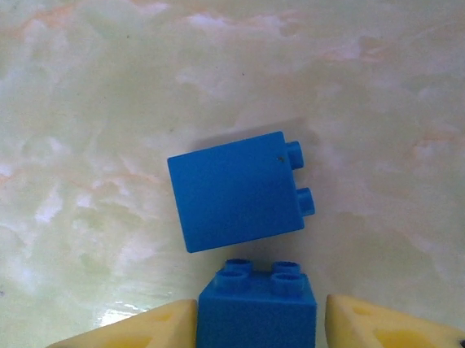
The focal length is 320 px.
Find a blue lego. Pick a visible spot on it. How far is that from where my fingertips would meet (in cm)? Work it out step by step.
Where the fingertips would meet: pixel (262, 312), depth ≈ 9.3 cm
Blue lego: pixel (236, 195), depth ≈ 10.0 cm
Forward = object depth − fingertip depth = 10.0 − 9.3 = 0.7 cm
Right of the fingertips ≈ -0.8 cm
Down from the fingertips ≈ -3.4 cm
Total distance = √(forward² + right² + down²) = √(0.7² + (-0.8)² + (-3.4)²) = 3.6 cm
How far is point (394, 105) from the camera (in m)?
0.111
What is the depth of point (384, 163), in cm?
11.1
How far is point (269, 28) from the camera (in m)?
0.115
